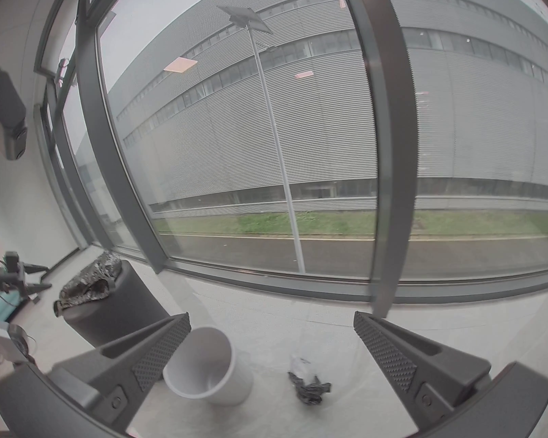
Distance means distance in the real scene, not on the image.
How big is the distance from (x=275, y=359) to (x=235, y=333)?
0.729 feet

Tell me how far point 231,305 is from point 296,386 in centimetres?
52.0

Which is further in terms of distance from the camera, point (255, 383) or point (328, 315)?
point (328, 315)

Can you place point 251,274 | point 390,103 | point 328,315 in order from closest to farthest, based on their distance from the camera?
point 390,103 → point 328,315 → point 251,274

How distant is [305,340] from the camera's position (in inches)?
23.36

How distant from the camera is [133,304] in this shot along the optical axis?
17.40 inches

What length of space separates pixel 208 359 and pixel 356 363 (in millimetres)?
530

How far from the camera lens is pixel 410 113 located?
0.919 feet

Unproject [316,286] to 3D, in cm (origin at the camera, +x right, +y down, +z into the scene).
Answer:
(19.5, 30.6, 76.3)

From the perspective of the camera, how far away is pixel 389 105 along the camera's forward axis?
296mm

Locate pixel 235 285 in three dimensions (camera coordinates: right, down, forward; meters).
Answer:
(-0.221, 0.378, 0.952)

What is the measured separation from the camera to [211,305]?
0.850 m

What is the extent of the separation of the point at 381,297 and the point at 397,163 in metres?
0.447

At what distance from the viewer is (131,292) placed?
0.450m

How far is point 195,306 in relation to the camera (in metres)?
0.862

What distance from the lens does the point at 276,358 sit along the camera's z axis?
0.549 metres

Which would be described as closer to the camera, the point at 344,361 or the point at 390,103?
the point at 390,103

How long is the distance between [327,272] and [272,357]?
435 mm

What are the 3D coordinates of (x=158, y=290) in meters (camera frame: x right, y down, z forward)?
(-0.806, 0.491, 1.033)

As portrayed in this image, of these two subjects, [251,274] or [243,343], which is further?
[251,274]

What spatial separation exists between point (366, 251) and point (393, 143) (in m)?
0.450

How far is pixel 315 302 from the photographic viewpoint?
740mm

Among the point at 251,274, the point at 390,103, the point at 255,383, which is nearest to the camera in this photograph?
the point at 390,103
